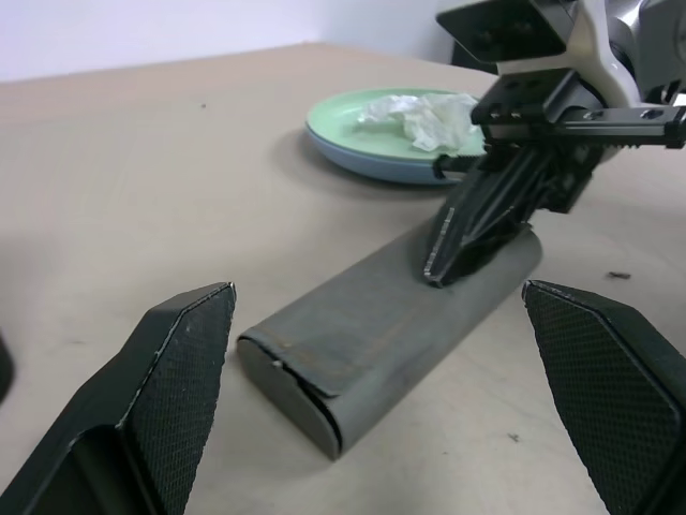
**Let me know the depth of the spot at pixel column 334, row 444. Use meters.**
Approximately 0.139 m.

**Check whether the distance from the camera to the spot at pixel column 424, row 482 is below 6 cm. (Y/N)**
N.

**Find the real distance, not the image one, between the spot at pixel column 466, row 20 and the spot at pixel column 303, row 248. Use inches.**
Approximately 5.6 in.

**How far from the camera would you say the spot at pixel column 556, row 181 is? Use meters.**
Approximately 0.191 m.

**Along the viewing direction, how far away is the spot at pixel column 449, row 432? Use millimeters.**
Approximately 155 mm.

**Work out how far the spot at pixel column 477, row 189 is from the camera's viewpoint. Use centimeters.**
Approximately 18.4 cm.

